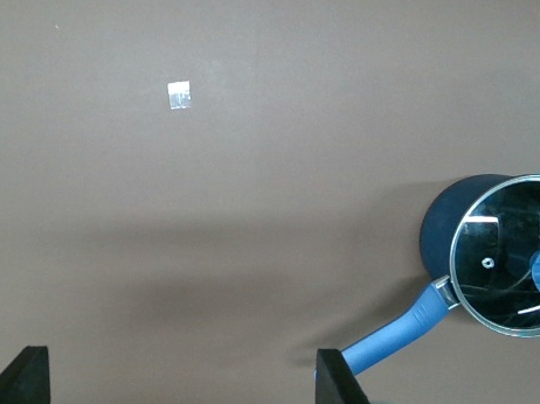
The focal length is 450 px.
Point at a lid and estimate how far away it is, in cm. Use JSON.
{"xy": [525, 224], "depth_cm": 47.3}
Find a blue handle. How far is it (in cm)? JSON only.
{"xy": [431, 308], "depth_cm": 46.8}
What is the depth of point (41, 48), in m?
0.52
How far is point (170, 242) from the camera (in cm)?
54.6
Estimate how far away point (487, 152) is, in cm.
53.8
